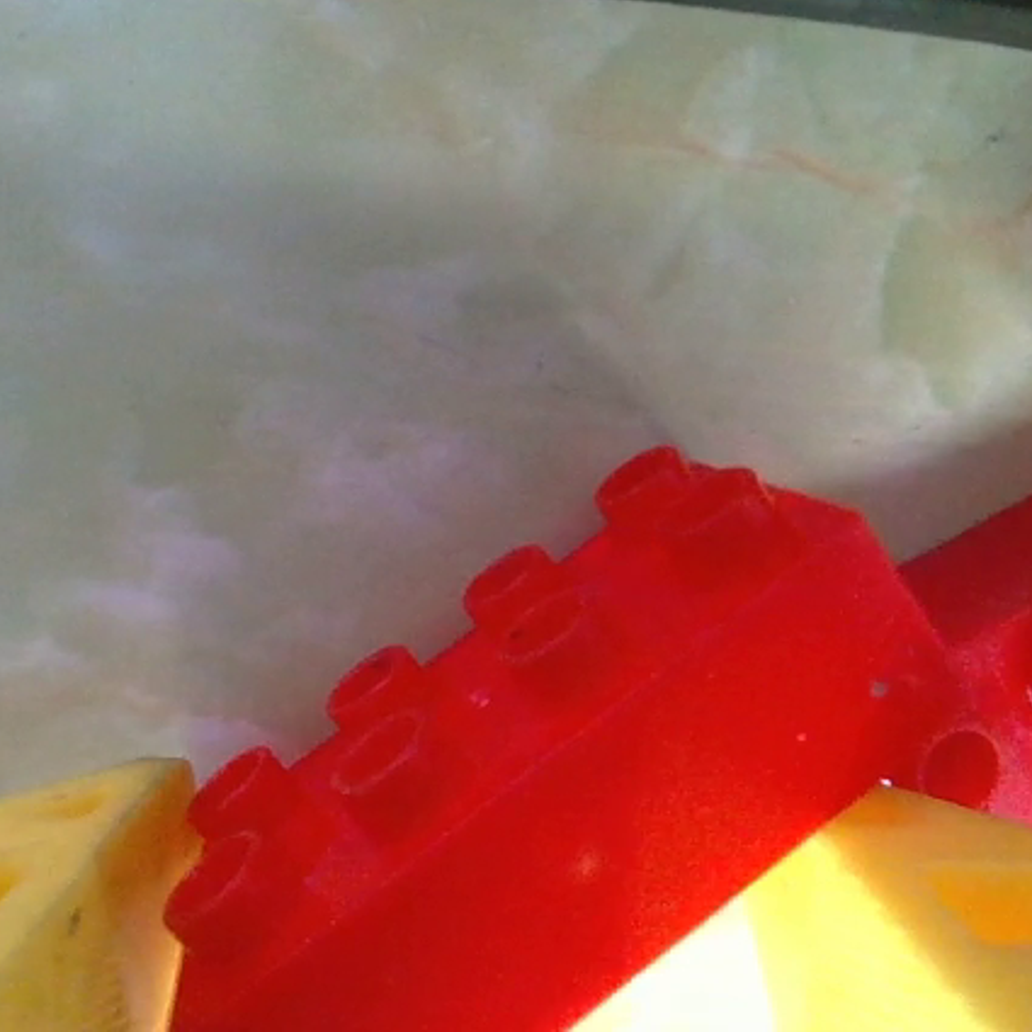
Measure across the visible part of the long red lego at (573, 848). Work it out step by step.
Real size ≈ 3.2 cm
Edge pixels: (432, 662), (655, 957)
Size in the image = √((655 - 432)² + (957 - 662)²) = 370 px
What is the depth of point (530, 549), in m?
0.10
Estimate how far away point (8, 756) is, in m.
0.09
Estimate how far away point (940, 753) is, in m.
0.08
